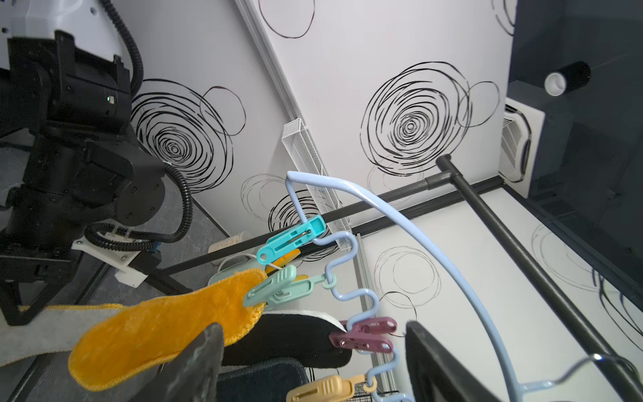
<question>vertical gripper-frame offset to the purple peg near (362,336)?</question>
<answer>Down 5.0 inches.</answer>
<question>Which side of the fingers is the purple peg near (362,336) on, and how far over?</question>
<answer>Right 1.8 inches.</answer>
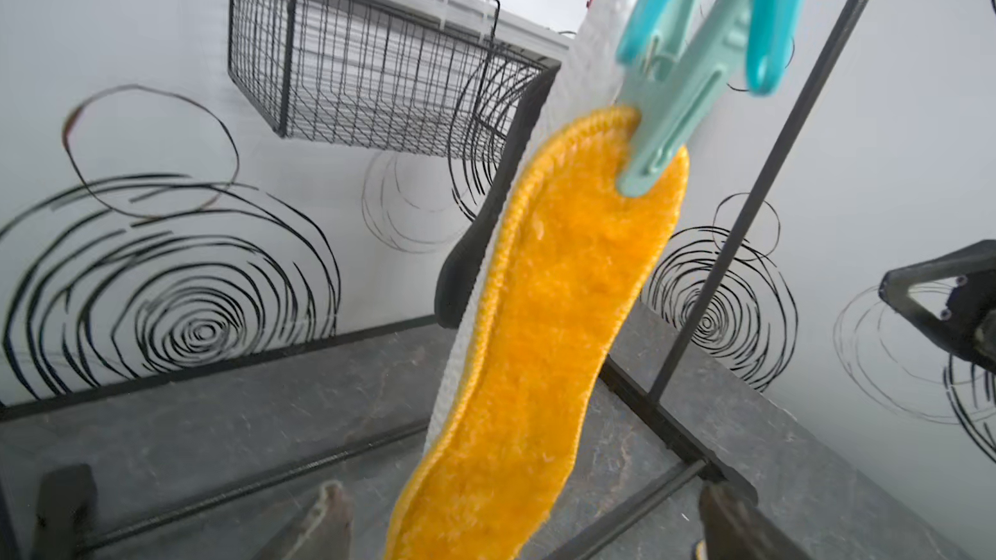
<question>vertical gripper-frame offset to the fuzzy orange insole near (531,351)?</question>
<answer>Up 0.1 inches.</answer>
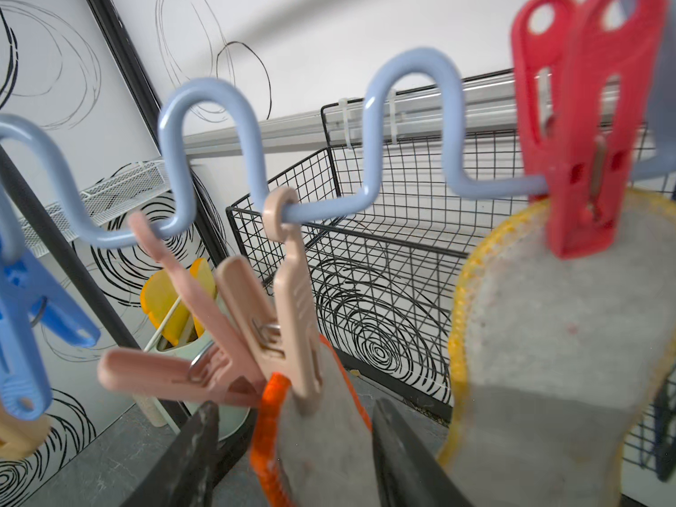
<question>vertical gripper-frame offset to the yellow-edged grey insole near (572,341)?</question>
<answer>Up 0.7 inches.</answer>
